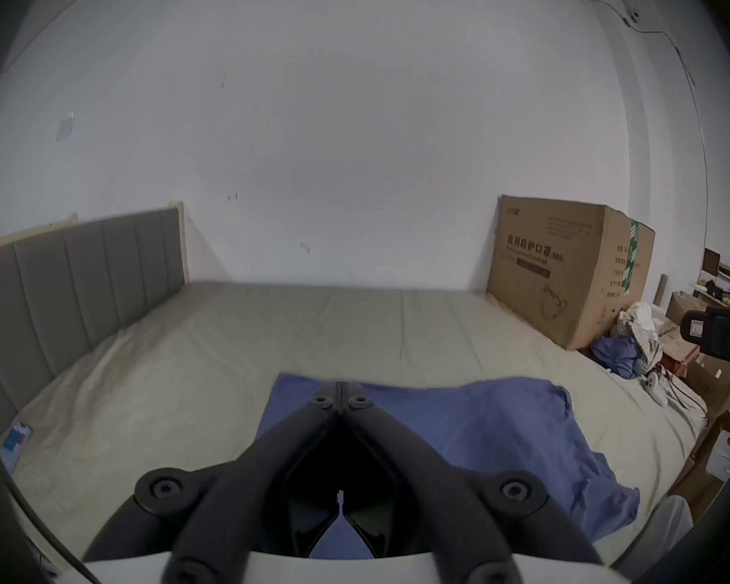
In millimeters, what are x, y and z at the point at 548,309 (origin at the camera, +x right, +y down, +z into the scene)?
(701, 76, 819)

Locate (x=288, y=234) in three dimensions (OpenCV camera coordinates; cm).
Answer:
(-33.2, -25.0, 105.4)

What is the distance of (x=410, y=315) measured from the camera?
89.6 cm

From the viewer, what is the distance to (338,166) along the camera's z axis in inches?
38.51

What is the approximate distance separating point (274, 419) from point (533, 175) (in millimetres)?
1511

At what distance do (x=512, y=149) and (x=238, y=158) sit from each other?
131.5 cm

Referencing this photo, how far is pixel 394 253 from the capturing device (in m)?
1.143

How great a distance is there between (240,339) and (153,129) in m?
1.141

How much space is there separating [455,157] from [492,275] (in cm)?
61.3

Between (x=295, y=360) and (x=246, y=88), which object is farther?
(x=246, y=88)

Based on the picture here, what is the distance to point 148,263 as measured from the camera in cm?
70.3

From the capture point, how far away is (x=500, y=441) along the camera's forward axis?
0.382m

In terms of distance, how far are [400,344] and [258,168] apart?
89.7 centimetres

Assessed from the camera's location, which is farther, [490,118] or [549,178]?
[549,178]

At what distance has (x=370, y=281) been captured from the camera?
1.175m

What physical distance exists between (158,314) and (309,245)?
0.681m

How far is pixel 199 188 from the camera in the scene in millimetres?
920

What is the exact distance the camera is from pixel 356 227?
1.081m

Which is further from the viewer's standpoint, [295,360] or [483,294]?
[483,294]

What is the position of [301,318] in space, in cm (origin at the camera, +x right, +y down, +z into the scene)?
(-20.4, 8.6, 80.4)

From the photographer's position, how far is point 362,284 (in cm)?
117.7

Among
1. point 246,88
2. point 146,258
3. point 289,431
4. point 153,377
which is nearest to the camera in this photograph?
point 289,431

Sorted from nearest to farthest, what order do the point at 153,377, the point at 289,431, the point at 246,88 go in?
1. the point at 289,431
2. the point at 153,377
3. the point at 246,88
